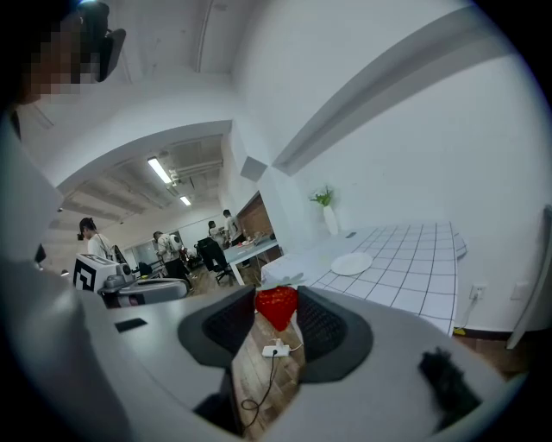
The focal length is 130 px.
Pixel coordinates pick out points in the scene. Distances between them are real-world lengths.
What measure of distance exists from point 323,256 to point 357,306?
0.579 m

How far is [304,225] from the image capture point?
1.198m

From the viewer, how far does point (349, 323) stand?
47mm

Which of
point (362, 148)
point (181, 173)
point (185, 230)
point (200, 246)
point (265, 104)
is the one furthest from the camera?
point (185, 230)

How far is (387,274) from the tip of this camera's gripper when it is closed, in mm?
393

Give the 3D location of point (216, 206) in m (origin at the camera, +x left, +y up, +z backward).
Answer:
(2.659, 0.601, -5.393)

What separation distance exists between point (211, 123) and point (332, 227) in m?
1.499

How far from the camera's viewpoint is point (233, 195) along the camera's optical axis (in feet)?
9.931

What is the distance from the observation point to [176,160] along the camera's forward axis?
2.550m

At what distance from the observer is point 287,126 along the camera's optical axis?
0.787 m

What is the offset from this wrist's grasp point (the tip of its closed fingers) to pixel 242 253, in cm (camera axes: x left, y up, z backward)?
(39.7, -33.0, -135.6)

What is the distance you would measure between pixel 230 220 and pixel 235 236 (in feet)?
1.449

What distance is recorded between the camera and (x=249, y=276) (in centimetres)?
266.5

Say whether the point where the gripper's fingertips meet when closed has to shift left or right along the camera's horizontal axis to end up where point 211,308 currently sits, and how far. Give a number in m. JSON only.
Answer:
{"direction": "left", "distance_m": 0.030}

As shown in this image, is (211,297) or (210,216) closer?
(211,297)

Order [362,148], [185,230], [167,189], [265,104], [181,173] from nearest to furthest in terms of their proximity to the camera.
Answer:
[362,148]
[265,104]
[181,173]
[167,189]
[185,230]

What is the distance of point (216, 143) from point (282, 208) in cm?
278.1

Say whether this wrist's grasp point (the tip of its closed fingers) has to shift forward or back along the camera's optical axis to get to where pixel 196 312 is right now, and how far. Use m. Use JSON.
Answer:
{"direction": "back", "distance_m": 0.053}

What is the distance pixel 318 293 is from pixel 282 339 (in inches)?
49.36

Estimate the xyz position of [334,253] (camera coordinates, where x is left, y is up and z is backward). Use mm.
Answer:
(-273, -159, -589)

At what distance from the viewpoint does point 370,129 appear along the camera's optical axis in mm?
504

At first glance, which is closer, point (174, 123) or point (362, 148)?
point (362, 148)

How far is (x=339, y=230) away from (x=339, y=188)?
0.301 metres

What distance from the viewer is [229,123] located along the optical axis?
45.78 inches

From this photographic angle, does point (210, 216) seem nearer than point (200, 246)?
No

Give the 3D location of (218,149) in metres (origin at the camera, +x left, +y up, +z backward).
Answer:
(1.516, 1.821, -2.949)

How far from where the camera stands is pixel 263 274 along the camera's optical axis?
0.724 m
